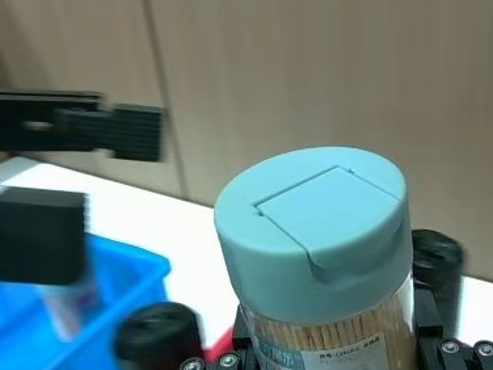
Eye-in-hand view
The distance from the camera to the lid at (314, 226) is 10.6 centimeters.
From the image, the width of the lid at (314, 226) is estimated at 4.1 centimeters.
